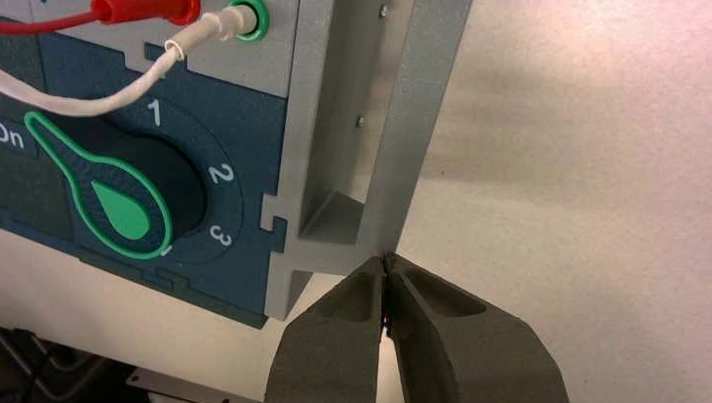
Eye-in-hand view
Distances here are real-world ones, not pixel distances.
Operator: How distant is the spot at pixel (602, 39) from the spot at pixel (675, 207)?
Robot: Around 3.6 inches.
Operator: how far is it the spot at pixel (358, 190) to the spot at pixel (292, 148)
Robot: Around 3.8 inches.
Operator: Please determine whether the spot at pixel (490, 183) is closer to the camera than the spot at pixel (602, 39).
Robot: No.
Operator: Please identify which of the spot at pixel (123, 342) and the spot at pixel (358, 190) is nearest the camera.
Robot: The spot at pixel (358, 190).
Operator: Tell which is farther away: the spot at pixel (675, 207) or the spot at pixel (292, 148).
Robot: The spot at pixel (675, 207).
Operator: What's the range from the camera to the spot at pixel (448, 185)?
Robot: Around 8.9 inches.
